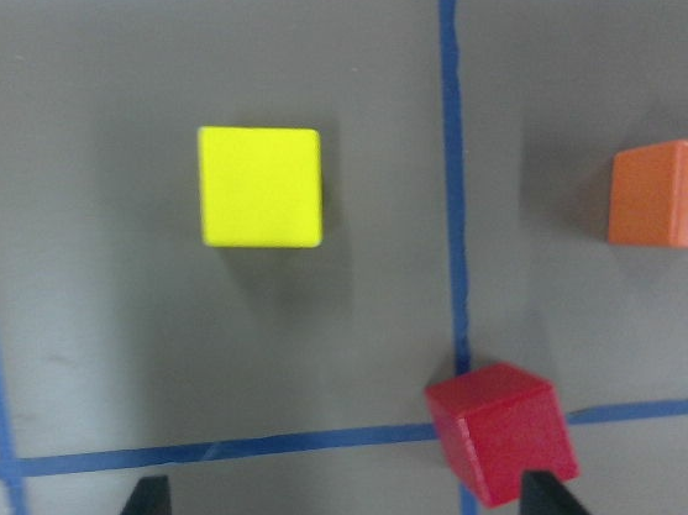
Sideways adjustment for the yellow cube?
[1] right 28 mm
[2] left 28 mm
2
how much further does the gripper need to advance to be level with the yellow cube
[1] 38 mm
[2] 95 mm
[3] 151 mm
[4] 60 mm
2
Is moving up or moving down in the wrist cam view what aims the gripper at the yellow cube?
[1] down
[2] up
2
